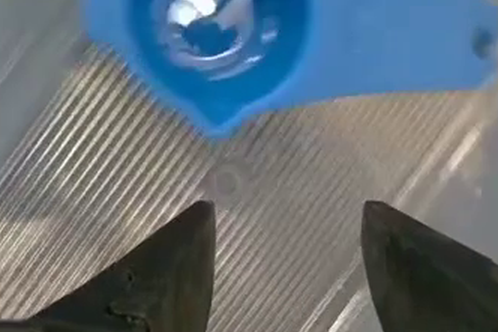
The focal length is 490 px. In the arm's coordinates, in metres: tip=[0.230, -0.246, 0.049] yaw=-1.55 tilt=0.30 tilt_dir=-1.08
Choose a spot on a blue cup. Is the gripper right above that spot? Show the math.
Blue cup: at (204, 5)
Spot straight below the gripper: (232, 160)
Offset right in the picture ~ -0.009 m
Offset up in the picture ~ 0.049 m
Picture right, in the arm's axes = (cos(yaw), sin(yaw)) = (cos(-1.55), sin(-1.55)) = (0.021, -1.000)
Picture up, in the arm's axes = (-sin(yaw), cos(yaw)) = (1.000, 0.021)
Move = offset right * picture right + offset up * picture up = -0.009 * (0.021, -1.000) + 0.049 * (1.000, 0.021) = (0.049, 0.010) m
Goal = tip + move = (0.230, -0.246) + (0.049, 0.010) = (0.279, -0.236) m
Length of the move = sqrt(0.049**2 + 0.010**2) = 0.050 m
Lined up (within 0.02 m)? 0.050 >= 0.02, so no
